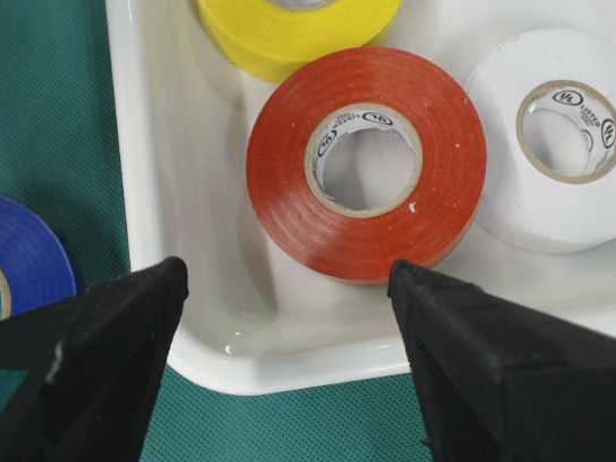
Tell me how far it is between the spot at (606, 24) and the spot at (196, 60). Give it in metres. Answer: 0.154 meters
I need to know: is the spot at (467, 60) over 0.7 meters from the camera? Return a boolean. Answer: false
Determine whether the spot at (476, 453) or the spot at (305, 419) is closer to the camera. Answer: the spot at (476, 453)
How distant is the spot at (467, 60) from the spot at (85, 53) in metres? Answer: 0.137 meters
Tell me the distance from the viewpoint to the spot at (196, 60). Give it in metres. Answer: 0.259 meters
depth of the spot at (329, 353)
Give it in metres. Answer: 0.198 meters
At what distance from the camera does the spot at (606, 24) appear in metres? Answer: 0.278 meters
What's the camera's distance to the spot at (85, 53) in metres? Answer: 0.260 meters
